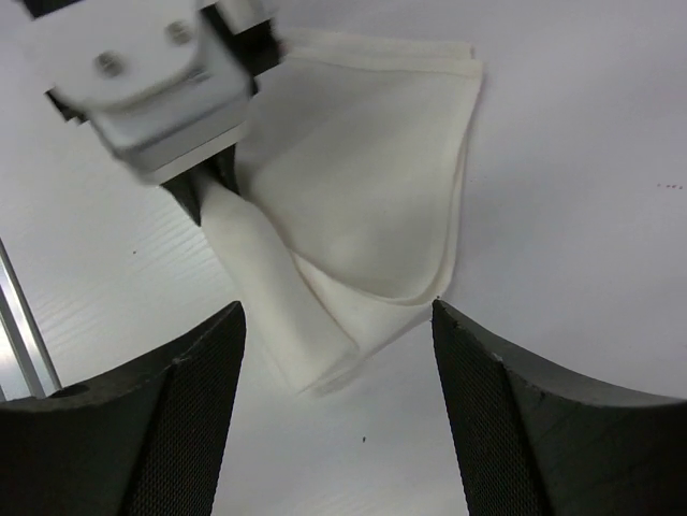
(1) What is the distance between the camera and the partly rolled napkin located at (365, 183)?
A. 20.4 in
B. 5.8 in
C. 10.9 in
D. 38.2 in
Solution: C
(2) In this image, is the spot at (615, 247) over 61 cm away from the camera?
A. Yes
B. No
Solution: B
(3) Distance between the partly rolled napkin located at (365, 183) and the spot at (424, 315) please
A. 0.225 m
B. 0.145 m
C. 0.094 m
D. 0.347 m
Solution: C
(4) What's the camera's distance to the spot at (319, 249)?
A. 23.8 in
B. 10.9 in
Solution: B
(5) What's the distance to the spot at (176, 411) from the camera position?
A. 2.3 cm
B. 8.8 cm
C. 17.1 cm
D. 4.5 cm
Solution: B
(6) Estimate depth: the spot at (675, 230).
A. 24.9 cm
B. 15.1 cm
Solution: A
